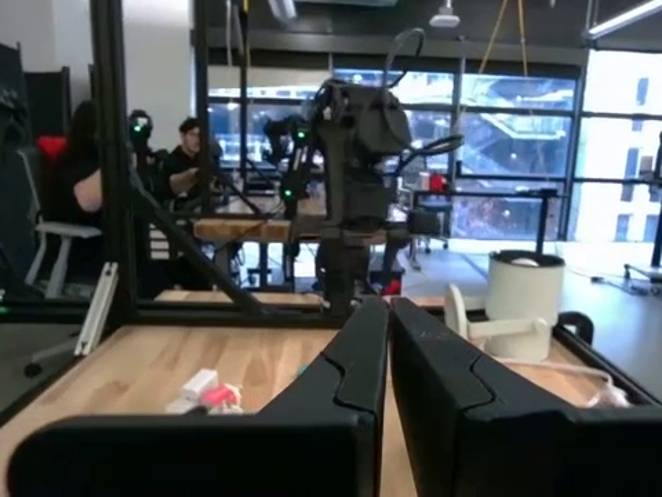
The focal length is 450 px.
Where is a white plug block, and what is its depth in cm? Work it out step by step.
Pixel: (203, 381)
Edge pixels: (186, 399), (215, 371)
Apparent span = √((215 − 186)² + (399 − 371)²) = 40 px
True span ≈ 4.5 cm
Distance = focal length × true span ÷ apparent span = 450 × 4.5 ÷ 40 = 50.6 cm
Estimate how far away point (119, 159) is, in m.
0.690
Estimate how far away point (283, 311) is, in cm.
76.7
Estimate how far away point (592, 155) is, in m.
4.542
